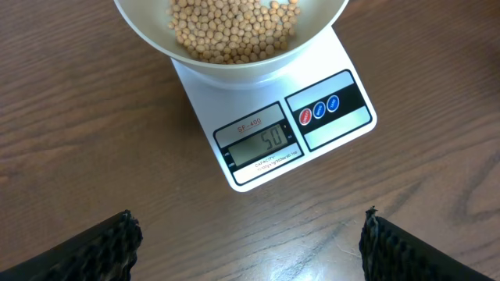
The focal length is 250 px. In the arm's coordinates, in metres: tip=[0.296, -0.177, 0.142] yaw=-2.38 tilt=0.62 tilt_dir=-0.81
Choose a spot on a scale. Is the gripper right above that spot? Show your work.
Scale: pixel (280, 117)
Going straight down, the gripper lands at: (250, 201)
Error right in the image: about 0.026 m
Error up in the image: about 0.077 m
Image right, in the arm's axes = (cos(yaw), sin(yaw)) = (cos(-2.38), sin(-2.38)) = (-0.724, -0.690)
Image up, in the arm's axes = (-sin(yaw), cos(yaw)) = (0.690, -0.724)
Move = error right * image right + error up * image up = 0.026 * (-0.724, -0.690) + 0.077 * (0.690, -0.724) = (0.034, -0.074) m
New position = tip + move = (0.296, -0.177) + (0.034, -0.074) = (0.330, -0.251) m
Length of the move = sqrt(0.034^2 + (-0.074)^2) = 0.081 m
Lined up (within 0.02 m)? 0.081 >= 0.02, so no
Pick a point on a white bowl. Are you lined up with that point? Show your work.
White bowl: pixel (143, 12)
Going straight down, the gripper lands at: (250, 201)
Error right in the image: about -0.082 m
Error up in the image: about 0.144 m
Image right, in the arm's axes = (cos(yaw), sin(yaw)) = (cos(-2.38), sin(-2.38)) = (-0.724, -0.690)
Image up, in the arm's axes = (-sin(yaw), cos(yaw)) = (0.690, -0.724)
Move = error right * image right + error up * image up = -0.082 * (-0.724, -0.690) + 0.144 * (0.690, -0.724) = (0.159, -0.048) m
New position = tip + move = (0.296, -0.177) + (0.159, -0.048) = (0.455, -0.225) m
Length of the move = sqrt(0.159^2 + (-0.048)^2) = 0.166 m
Lined up (within 0.02 m)? 0.166 >= 0.02, so no
